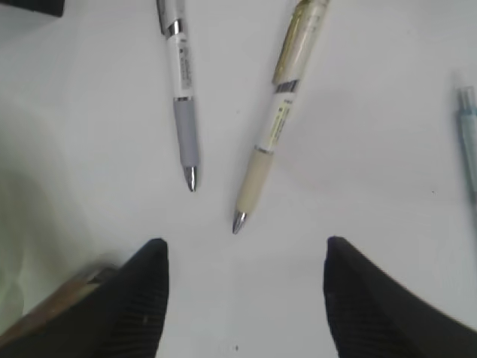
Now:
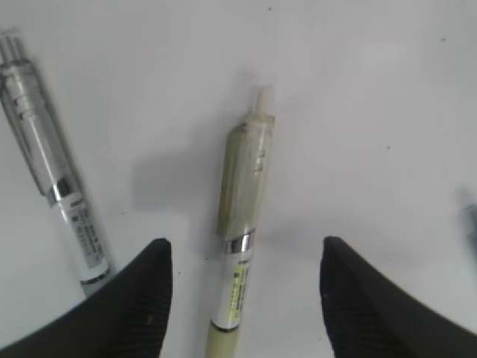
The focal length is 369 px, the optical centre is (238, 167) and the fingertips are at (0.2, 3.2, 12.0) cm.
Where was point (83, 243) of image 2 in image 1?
[182, 70]
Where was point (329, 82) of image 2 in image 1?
out of view
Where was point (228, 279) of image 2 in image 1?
[273, 112]
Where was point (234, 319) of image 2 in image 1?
[272, 145]
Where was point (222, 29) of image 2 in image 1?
out of view
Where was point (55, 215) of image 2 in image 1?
[168, 46]
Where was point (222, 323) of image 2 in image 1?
[263, 145]
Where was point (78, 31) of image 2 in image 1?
out of view
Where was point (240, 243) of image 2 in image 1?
[288, 86]
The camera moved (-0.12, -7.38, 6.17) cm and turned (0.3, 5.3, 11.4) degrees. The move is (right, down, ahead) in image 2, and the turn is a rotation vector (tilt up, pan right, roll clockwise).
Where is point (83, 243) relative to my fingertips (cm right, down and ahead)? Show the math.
Match in image 1: (182, 70)
Lens distortion: small
With the camera's turn undone = (182, 70) rotated by (-0.3, -5.3, -11.4) degrees = (128, 87)
Parallax in y = 87 - 243 = -156 px
Pixels from centre = 87 - 167 = -80 px
Depth = (focal length * move down - pixels from centre * move ahead) / parallax = (369 * (-7.38) - (-80) * 6.17) / (-156) = (-2723.22 - (-493.6)) / (-156) = -2229.62 / (-156) = 14.3 cm
Right of the camera = (x - centre x) * depth / focal length = (83 - 238) * 14.3 / 369 = -6.0 cm
Down from the camera = (y - centre y) * depth / focal length = (243 - 167) * 14.3 / 369 = 2.9 cm
From the fingertips = (right, down, depth) - fingertips = (-6.0, 2.9, 14.3) - (0.2, 3.2, 12.0) = (-6.2, -0.3, 2.3) cm
If I closed now, would that point be between the fingertips? no
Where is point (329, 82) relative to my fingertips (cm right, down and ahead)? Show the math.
Match in image 1: out of view, so can't triangulate
Depth by eye: about 13.0 cm
Right of the camera = (x - centre x) * depth / focal length = (329 - 238) * 13.0 / 369 = 3.2 cm
Down from the camera = (y - centre y) * depth / focal length = (82 - 167) * 13.0 / 369 = -3.0 cm
From the fingertips = (right, down, depth) - fingertips = (3.2, -3.0, 13.0) - (0.2, 3.2, 12.0) = (3.0, -6.2, 1.0) cm
If I closed now, would that point be between the fingertips? no
